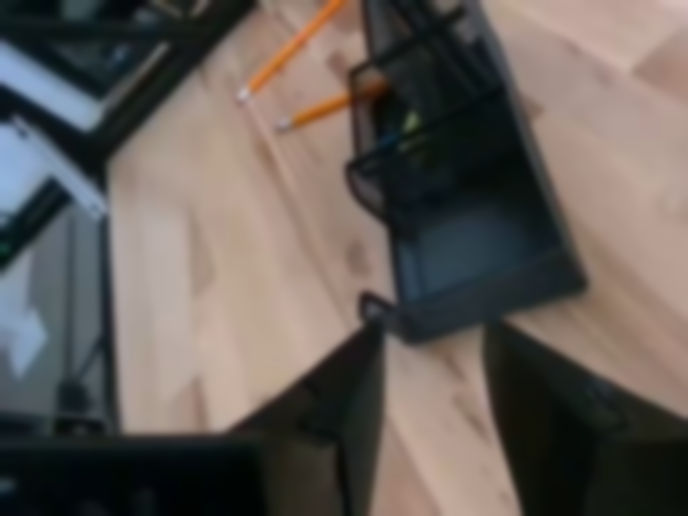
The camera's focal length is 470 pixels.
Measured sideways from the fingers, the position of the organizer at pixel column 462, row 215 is 0.030 m right.
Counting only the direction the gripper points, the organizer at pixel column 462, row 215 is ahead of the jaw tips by 0.183 m.
